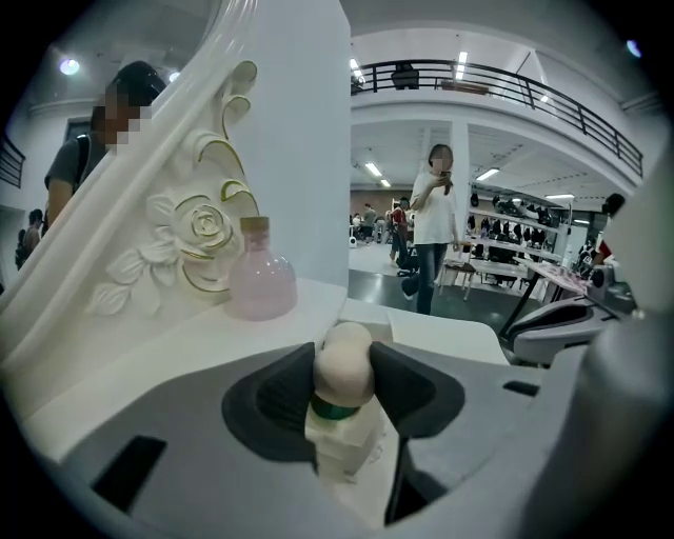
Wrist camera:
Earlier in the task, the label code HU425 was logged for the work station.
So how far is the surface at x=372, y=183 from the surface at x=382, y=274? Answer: 291.9 centimetres
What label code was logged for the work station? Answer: HU425
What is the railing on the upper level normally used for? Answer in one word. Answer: Safety
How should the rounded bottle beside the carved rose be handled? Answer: Grip it gently around its body and keep it upright, since it may be breakable.
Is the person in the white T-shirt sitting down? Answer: No, that person is standing.
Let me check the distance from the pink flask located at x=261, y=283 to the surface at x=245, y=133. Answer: 21.9 centimetres
